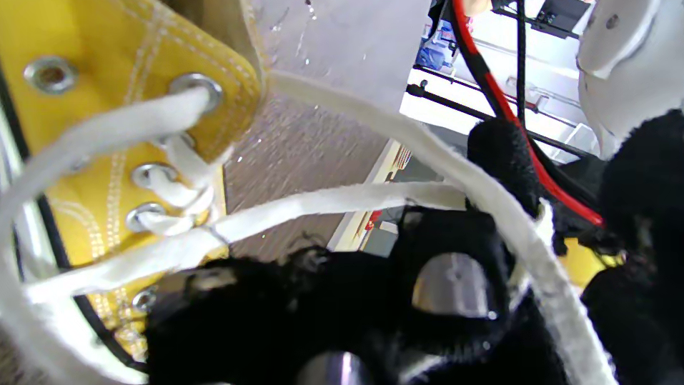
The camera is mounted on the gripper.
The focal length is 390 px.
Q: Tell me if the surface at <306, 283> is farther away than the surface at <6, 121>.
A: No.
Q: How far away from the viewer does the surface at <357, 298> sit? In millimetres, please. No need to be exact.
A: 64
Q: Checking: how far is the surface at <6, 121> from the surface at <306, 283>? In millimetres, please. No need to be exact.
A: 101
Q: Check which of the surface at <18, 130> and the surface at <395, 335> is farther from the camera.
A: surface at <18, 130>
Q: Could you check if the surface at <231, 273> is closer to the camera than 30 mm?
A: No.
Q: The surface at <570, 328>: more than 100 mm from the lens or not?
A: No.
